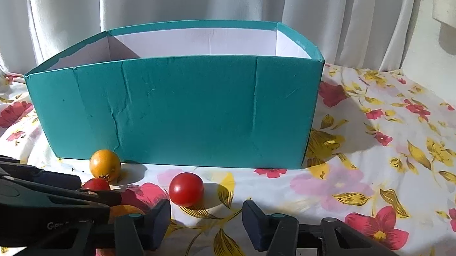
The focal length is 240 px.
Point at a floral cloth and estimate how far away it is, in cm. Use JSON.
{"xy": [360, 175], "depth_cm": 20.7}
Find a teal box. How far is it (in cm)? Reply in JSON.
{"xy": [176, 112], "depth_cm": 19.5}
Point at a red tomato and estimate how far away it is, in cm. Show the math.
Pixel: (186, 189)
Opposite edges: (168, 187), (204, 192)
Size in the image = √((204 - 168)² + (192 - 187)²) = 36 px
True size ≈ 2.9 cm
Distance = focal length · true size / size in the image = 240 · 2.9 / 36 = 19.3 cm
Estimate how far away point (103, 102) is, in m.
0.195
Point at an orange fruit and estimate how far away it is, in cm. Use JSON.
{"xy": [105, 166], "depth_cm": 20.2}
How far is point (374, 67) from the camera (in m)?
0.480
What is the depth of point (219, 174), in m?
0.224
